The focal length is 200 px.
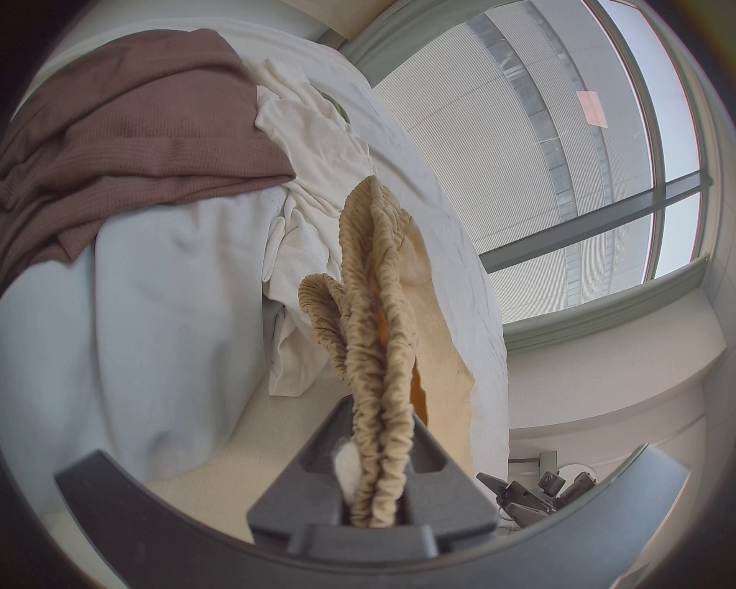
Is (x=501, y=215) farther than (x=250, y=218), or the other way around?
(x=501, y=215)

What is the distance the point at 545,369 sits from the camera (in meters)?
1.403

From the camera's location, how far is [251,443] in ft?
0.341

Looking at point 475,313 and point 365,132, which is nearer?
point 365,132

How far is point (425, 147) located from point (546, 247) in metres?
1.012

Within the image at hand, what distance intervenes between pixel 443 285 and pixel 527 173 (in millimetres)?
1148

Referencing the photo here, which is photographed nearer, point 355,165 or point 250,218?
point 250,218

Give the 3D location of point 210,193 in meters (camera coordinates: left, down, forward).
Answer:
(0.101, -0.065, 0.097)

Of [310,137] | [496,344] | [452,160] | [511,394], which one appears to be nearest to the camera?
[310,137]

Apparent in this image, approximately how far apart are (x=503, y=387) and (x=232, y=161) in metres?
1.178

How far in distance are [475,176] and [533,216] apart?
1.667 feet

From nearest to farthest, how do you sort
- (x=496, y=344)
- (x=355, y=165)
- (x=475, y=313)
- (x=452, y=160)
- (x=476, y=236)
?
1. (x=355, y=165)
2. (x=475, y=313)
3. (x=496, y=344)
4. (x=452, y=160)
5. (x=476, y=236)

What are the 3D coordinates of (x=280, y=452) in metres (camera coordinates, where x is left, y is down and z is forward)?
(0.065, 0.117, 0.116)

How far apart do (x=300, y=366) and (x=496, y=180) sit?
4.609 feet

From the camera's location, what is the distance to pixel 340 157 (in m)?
0.181

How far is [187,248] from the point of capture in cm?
9.0

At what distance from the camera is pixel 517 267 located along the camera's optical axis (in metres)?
1.254

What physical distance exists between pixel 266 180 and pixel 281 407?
6.62 inches

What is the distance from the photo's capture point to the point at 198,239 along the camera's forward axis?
0.095 metres

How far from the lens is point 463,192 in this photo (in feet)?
3.589

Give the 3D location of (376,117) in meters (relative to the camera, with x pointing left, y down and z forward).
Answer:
(-0.026, -0.560, 0.496)

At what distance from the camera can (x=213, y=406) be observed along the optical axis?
0.275 ft

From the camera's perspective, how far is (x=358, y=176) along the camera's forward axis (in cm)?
19.9
